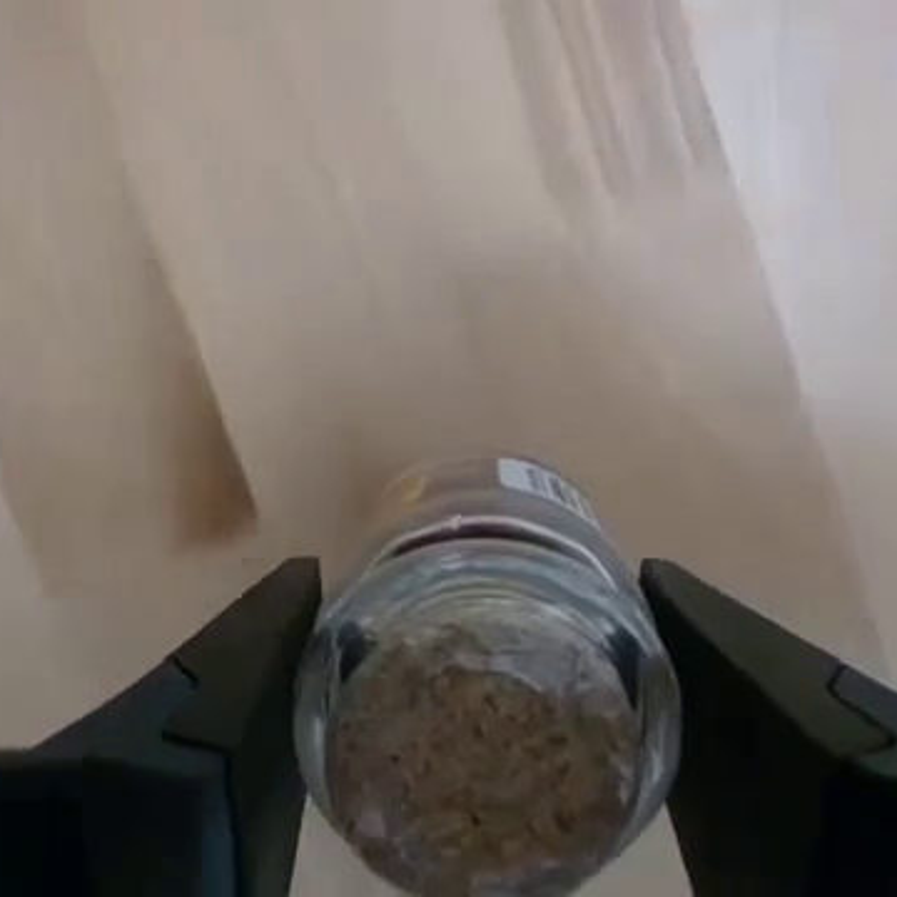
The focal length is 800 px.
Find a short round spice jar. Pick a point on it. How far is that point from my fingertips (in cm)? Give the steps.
Where the fingertips would meet: at (482, 589), depth ≈ 10.9 cm
Short round spice jar: at (482, 678), depth ≈ 7.1 cm
Forward = object depth - fingertip depth = 7.1 - 10.9 = -3.8 cm
Right of the fingertips ≈ -0.4 cm
Down from the fingertips ≈ 0.2 cm
Distance = sqrt(forward^2 + right^2 + down^2) = sqrt((-3.8)^2 + (-0.4)^2 + 0.2^2) = 3.8 cm
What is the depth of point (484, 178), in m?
0.13
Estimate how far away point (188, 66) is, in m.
0.14
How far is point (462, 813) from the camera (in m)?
0.07
